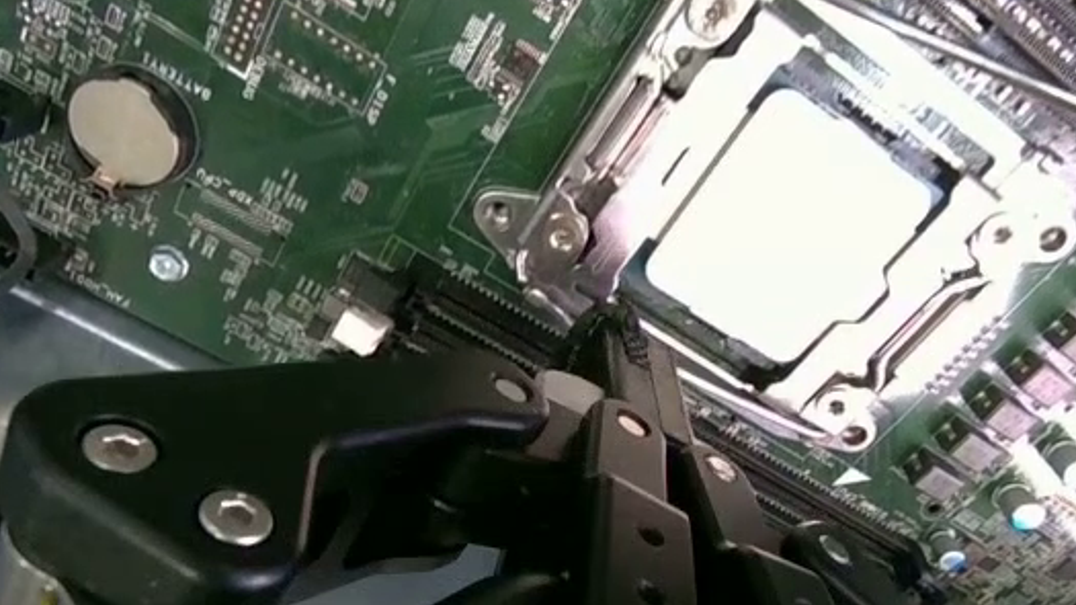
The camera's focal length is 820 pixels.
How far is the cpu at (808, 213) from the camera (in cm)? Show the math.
Real size: about 4.5 cm
Endpoints: (724, 332), (865, 134)
Size in pixels = sqrt((865 - 724)^2 + (332 - 134)^2) = 243 px
Depth = focal length * real size / size in pixels = 820 * 4.5 / 243 = 15.2 cm
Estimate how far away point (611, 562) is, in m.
0.084
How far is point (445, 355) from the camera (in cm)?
11.4
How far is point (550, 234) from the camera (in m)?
0.157
